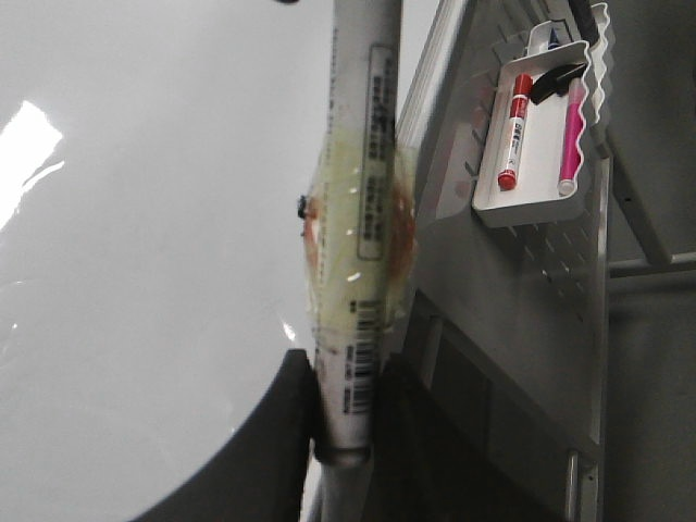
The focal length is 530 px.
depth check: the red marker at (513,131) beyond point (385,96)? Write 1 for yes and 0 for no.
1
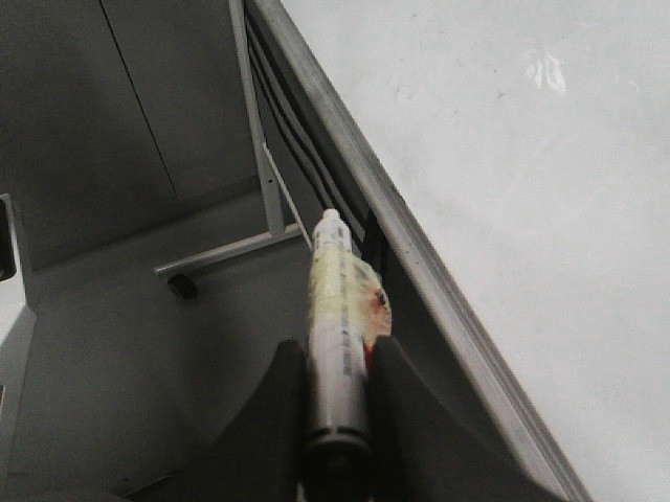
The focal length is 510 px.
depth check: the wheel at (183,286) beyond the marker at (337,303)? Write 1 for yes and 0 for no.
1
